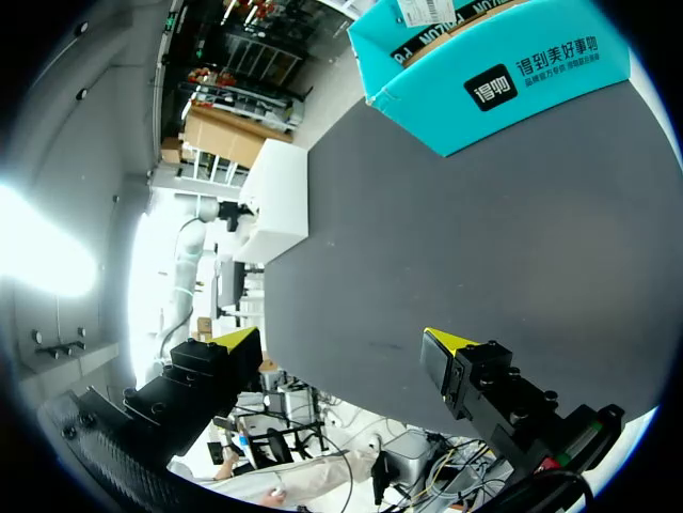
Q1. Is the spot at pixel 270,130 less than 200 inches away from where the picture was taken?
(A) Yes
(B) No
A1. A

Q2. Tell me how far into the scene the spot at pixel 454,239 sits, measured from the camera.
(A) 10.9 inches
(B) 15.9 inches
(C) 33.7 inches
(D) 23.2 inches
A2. A

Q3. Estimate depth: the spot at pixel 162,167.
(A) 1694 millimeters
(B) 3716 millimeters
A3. B

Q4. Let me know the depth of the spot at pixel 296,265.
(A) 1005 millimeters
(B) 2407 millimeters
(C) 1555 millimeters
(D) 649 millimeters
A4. D

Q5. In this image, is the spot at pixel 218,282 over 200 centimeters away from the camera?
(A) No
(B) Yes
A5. B

